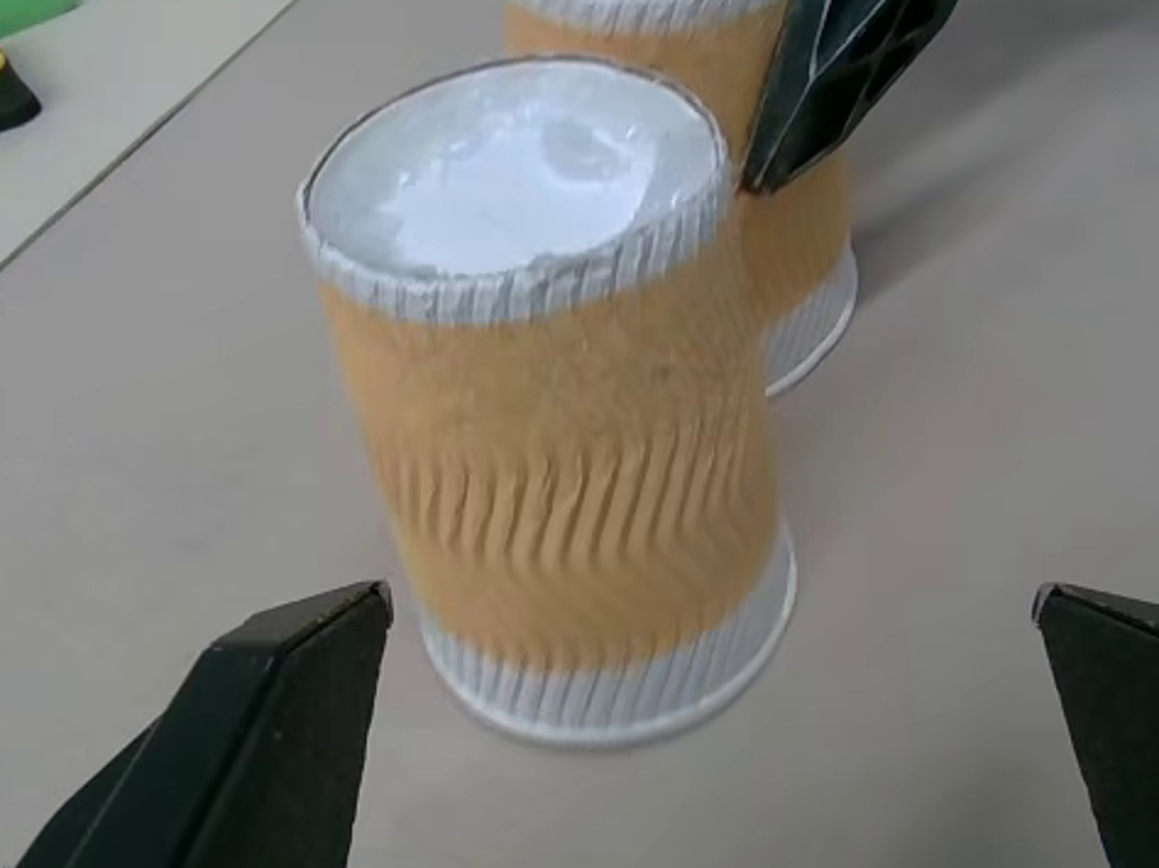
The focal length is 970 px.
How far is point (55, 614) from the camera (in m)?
0.198
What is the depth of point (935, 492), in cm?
18.6
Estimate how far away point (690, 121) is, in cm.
12.5
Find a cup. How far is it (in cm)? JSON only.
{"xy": [519, 228], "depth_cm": 11.9}
